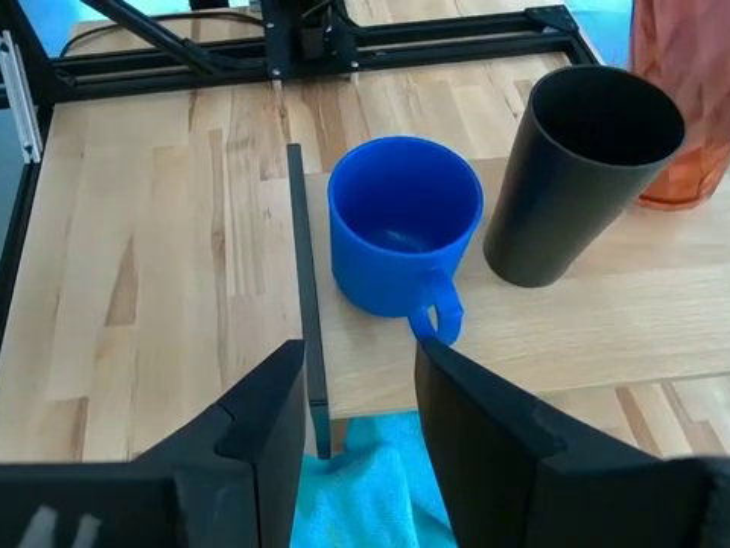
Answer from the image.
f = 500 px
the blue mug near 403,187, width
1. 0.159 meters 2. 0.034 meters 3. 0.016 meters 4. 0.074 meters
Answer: 4
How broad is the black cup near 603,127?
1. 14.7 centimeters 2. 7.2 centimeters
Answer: 2
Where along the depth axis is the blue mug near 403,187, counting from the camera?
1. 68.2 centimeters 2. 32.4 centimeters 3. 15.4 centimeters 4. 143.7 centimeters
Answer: 2
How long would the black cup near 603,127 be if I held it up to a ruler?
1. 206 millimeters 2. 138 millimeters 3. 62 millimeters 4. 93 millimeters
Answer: 2
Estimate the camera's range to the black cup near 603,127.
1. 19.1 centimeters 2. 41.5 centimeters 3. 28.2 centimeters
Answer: 3
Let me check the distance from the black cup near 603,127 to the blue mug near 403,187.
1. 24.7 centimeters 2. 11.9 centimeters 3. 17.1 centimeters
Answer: 2
